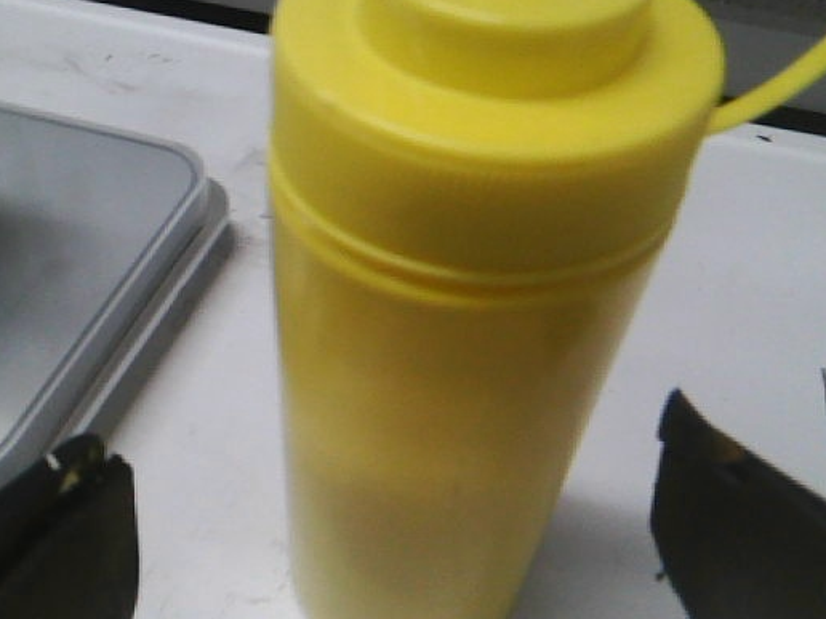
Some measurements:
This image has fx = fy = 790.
> Determine whether the scale located at (101, 227) must be displaced right or left in the image frame to align with the gripper.
Right
> If the robot picked up the bottle, would it need to carry it left or right to reach the scale located at (101, 227)?
Left
> In the camera frame, which vertical direction should the end effector take to move away from the bottle: up or down?
Down
> Is the scale located at (101, 227) at a larger or smaller distance from the camera than the bottle? Say farther or closer.
Farther
